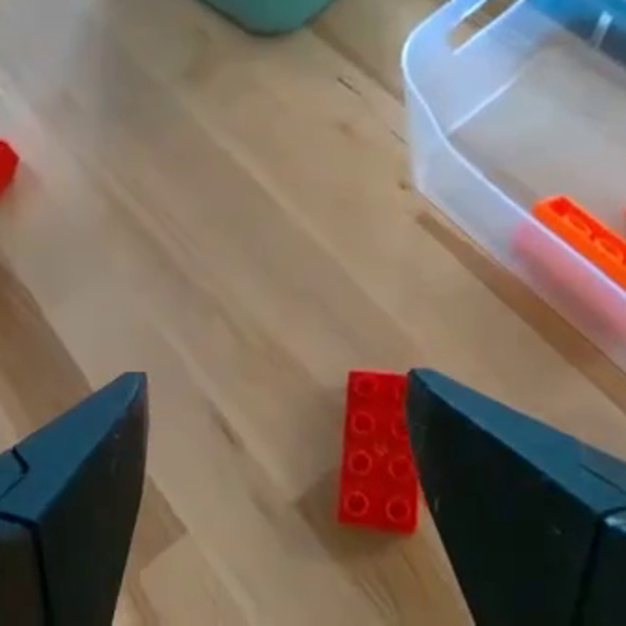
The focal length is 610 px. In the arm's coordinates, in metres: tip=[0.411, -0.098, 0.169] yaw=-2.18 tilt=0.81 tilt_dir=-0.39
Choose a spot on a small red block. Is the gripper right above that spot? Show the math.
Small red block: at (378, 475)
Where the gripper would land: (337, 492)
Error right in the picture ≈ 0.016 m
Error up in the picture ≈ 0.006 m
Picture right, in the arm's axes = (cos(yaw), sin(yaw)) = (cos(-2.18), sin(-2.18)) = (-0.572, -0.820)
Picture up, in the arm's axes = (-sin(yaw), cos(yaw)) = (0.820, -0.572)
Move = error right × picture right + error up × picture up = 0.016 × (-0.572, -0.820) + 0.006 × (0.820, -0.572) = (-0.004, -0.017) m
Goal = tip + move = (0.411, -0.098) + (-0.004, -0.017) = (0.407, -0.115) m
Length of the move = √((-0.004)² + (-0.017)²) = 0.017 m
Lined up (within 0.02 m)? 0.017 < 0.02, so yes
